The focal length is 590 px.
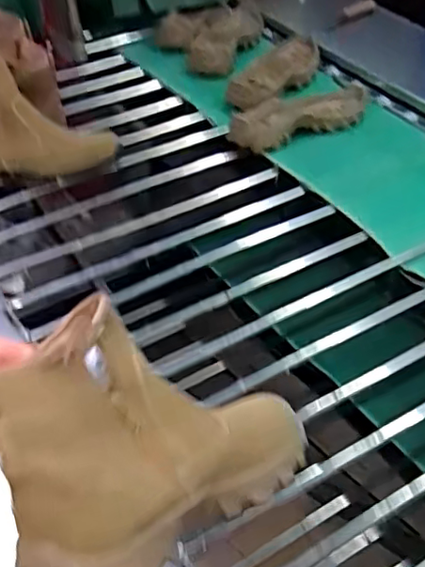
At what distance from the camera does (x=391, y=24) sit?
1360mm

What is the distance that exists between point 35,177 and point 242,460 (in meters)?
0.668

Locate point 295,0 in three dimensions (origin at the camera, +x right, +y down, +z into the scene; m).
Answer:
(0.180, -0.577, 1.474)

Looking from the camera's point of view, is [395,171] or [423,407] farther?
[395,171]

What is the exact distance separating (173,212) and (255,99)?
11.97 inches

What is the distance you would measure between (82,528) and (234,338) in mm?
440

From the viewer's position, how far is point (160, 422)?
1.241ft

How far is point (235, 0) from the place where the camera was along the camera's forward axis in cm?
142.6

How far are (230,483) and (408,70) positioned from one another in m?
1.150

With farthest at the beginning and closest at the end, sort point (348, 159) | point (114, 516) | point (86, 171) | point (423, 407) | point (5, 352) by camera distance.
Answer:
point (348, 159) → point (86, 171) → point (423, 407) → point (5, 352) → point (114, 516)

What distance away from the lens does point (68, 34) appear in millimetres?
1411

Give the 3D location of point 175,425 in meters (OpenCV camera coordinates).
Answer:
(-0.025, 0.096, 0.384)

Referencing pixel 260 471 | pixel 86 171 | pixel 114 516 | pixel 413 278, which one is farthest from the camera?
pixel 86 171

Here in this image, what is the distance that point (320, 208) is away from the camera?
935mm

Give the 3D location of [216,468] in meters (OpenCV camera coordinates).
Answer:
(0.003, 0.132, 0.400)

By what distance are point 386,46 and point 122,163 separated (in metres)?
0.655

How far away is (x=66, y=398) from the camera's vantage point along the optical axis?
0.337 metres

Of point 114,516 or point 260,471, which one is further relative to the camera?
point 260,471

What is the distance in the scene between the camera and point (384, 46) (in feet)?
4.429

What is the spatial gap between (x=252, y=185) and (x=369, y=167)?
197 millimetres

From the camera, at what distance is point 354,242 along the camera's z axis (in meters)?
0.885

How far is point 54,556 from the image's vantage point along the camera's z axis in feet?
1.018

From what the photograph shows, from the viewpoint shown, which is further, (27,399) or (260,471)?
(260,471)
